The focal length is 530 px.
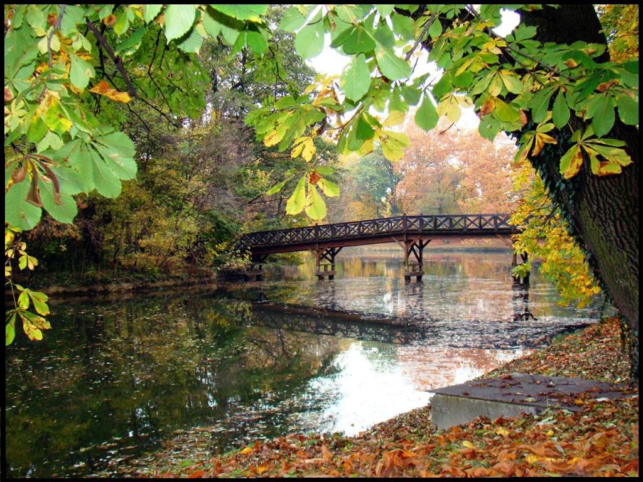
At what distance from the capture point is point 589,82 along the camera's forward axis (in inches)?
94.5

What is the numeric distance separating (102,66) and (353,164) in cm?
6215

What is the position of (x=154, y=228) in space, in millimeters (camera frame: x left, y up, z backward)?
(6916, 534, -22156)

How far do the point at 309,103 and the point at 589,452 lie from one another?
2501 millimetres

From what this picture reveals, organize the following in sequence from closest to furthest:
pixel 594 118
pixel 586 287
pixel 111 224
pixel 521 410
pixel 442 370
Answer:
pixel 594 118
pixel 521 410
pixel 586 287
pixel 442 370
pixel 111 224

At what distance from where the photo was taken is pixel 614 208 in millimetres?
3162

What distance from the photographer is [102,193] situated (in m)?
1.79

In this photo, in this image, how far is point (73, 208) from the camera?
5.99 feet

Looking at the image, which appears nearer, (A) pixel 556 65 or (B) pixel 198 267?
(A) pixel 556 65

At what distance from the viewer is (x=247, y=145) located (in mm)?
25828

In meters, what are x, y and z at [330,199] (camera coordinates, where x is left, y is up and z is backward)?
(-0.72, 3.32, -42.47)

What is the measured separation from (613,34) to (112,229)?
61.9 ft

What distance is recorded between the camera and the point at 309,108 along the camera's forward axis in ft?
8.19

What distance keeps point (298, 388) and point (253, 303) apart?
1082 centimetres

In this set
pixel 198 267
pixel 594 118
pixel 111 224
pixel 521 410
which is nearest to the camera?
pixel 594 118

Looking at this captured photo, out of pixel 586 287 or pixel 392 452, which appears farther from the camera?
pixel 586 287

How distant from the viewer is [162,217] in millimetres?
22109

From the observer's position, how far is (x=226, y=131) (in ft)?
76.3

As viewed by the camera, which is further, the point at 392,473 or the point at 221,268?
the point at 221,268

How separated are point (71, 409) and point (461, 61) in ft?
25.5

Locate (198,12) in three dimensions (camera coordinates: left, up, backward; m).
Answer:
(0.41, 0.77, -1.79)

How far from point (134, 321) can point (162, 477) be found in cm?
1152

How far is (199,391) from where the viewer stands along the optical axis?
8820 millimetres
